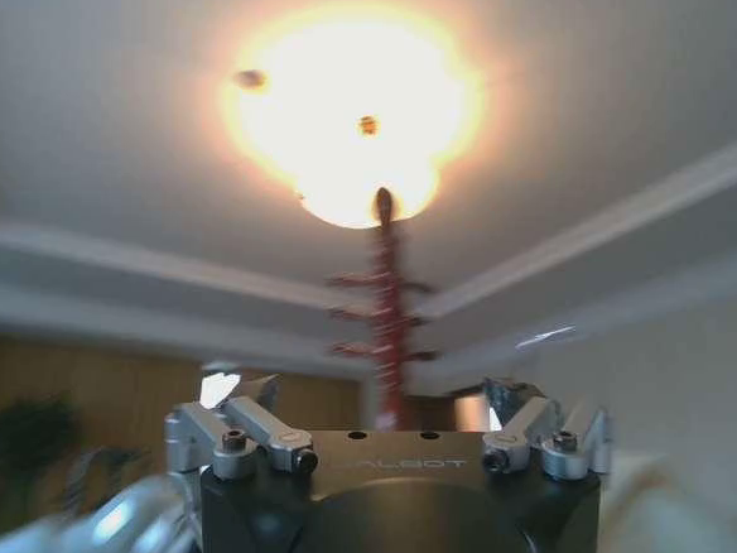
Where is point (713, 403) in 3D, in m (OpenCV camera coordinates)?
(2.181, 0.803, 3.143)

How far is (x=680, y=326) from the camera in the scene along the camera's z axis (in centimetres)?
339.7

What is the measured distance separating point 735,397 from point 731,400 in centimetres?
3.2

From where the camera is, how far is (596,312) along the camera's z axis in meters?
3.923

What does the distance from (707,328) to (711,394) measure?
421 mm

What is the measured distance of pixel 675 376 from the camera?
3.362m

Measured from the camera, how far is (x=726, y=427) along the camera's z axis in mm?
3065

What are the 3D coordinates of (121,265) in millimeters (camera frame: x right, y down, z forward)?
(-1639, -71, 3227)

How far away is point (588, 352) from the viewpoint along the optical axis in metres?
3.970

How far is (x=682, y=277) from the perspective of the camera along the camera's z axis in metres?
3.404

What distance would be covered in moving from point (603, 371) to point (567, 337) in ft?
1.374

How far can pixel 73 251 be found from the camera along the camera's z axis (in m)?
3.076

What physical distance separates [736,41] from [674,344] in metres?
2.176

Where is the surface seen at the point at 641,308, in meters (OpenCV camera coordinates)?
(1.995, 0.236, 3.630)

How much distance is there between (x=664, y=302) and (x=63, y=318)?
175.10 inches

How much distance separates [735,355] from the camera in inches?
121.92

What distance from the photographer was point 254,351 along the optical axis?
14.470 ft
